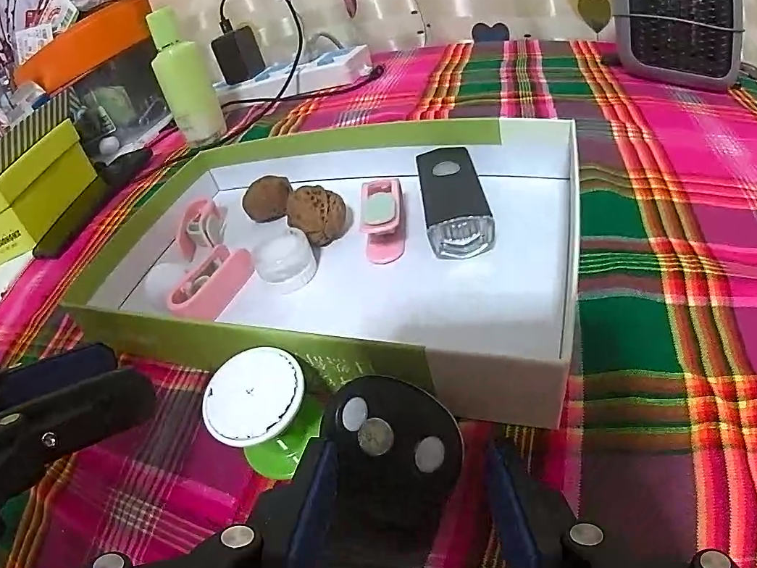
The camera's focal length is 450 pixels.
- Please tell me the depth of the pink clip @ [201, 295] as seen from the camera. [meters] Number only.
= 0.185
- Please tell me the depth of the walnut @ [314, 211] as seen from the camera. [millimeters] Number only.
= 198
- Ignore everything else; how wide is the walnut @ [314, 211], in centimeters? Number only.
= 2.8
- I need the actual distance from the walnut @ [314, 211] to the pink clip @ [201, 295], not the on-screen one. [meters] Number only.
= 0.065
